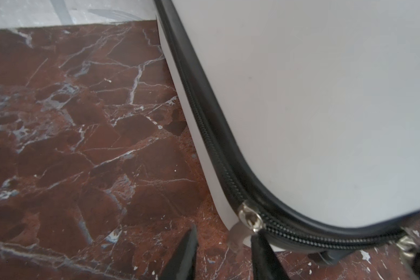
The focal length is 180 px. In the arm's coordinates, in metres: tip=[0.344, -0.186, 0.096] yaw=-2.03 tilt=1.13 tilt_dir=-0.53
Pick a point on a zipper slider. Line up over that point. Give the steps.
Zipper slider: pixel (248, 218)
Spot straight below the gripper: (208, 260)
Gap right in the image ~ 0.009 m
Gap up in the image ~ 0.005 m
Image right, in the arm's axes = (cos(yaw), sin(yaw)) = (cos(-2.03), sin(-2.03)) = (-0.443, -0.896)
Image up, in the arm's axes = (-sin(yaw), cos(yaw)) = (0.896, -0.443)
Move = gap right * image right + gap up * image up = 0.009 * (-0.443, -0.896) + 0.005 * (0.896, -0.443) = (0.000, -0.010) m
Target = tip + move = (0.344, -0.186) + (0.000, -0.010) = (0.344, -0.196) m
Length of the move = sqrt(0.000**2 + (-0.010)**2) = 0.010 m
Lined up to begin with (within 0.02 m)? 0.010 < 0.02, so yes
